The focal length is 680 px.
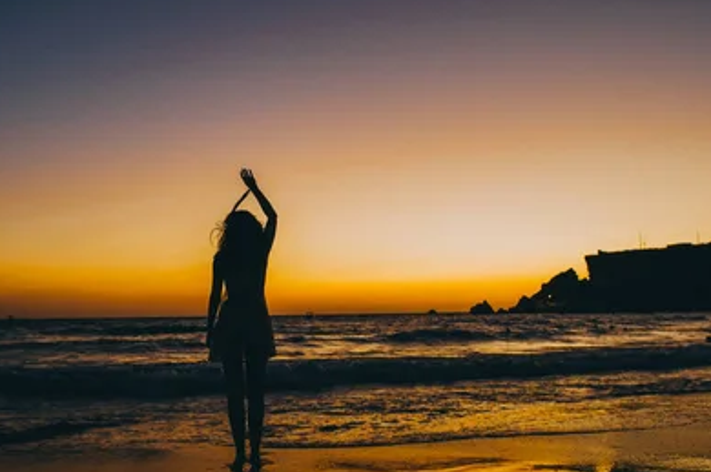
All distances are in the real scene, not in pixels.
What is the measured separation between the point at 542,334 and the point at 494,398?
88.9ft

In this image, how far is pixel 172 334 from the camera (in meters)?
38.9

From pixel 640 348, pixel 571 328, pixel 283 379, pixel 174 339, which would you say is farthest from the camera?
pixel 571 328

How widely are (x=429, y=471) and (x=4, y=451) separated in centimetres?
463

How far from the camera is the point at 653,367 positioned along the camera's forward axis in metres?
19.3

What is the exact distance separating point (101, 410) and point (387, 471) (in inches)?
253

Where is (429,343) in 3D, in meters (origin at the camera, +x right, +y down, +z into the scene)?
(3.31, 4.94, 31.40)

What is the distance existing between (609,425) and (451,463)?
3419 mm

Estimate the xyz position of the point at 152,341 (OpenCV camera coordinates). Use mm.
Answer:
(-9848, 5156, 32078)

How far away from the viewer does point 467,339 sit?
33.3 m

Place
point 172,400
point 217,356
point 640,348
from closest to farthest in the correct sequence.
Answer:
point 217,356 < point 172,400 < point 640,348

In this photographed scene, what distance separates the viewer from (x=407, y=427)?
8844 millimetres

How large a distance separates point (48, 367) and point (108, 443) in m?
10.8

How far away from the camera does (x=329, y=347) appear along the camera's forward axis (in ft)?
94.7

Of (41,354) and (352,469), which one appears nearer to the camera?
(352,469)

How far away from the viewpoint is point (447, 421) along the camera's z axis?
9329mm

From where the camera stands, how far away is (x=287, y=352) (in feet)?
85.0

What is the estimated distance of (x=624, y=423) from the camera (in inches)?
358

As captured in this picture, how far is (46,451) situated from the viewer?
23.4ft

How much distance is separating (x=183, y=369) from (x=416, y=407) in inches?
263

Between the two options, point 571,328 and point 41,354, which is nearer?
point 41,354

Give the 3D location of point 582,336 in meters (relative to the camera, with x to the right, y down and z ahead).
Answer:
(11.76, 5.28, 36.72)

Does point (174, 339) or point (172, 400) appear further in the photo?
point (174, 339)
